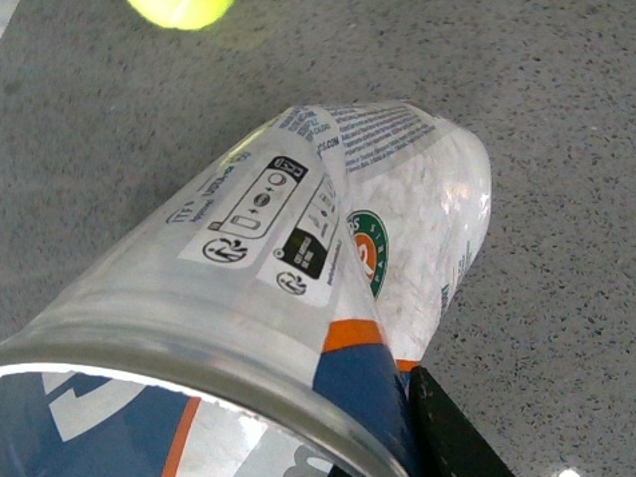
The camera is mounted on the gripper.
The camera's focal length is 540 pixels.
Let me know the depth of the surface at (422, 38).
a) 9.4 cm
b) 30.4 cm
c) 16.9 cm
b) 30.4 cm
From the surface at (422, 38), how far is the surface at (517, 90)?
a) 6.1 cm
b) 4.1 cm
a) 6.1 cm
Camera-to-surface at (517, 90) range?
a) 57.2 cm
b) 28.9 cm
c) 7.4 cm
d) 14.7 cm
b) 28.9 cm
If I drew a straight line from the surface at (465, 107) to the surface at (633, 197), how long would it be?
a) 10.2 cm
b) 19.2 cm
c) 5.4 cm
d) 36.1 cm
a) 10.2 cm
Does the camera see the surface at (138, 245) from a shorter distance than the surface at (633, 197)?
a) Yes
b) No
a) Yes
